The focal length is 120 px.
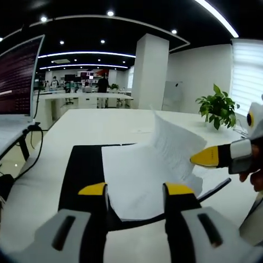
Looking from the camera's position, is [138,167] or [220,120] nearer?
[138,167]

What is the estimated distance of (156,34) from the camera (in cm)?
235.4

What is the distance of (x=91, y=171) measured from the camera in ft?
0.94

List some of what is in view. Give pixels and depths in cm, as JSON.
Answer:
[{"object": "pillar", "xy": [148, 72], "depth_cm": 262.5}]

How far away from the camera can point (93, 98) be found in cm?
217.7

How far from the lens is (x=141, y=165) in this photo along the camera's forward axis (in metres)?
0.33

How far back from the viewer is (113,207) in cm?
19.2

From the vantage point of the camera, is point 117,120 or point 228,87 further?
point 228,87

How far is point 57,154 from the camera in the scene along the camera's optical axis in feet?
1.08

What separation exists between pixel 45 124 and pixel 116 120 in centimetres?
212.7

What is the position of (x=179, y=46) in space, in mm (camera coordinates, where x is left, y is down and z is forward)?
(-1541, -2785, 2786)

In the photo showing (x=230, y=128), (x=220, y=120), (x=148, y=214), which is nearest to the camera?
(x=148, y=214)

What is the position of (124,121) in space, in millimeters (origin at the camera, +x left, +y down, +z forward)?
(47, -65, 737)

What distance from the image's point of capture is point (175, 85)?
314.2cm

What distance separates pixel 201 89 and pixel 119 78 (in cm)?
503.7

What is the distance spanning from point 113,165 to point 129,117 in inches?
21.44

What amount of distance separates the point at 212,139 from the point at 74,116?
946 mm

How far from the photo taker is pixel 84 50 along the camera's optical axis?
3697mm
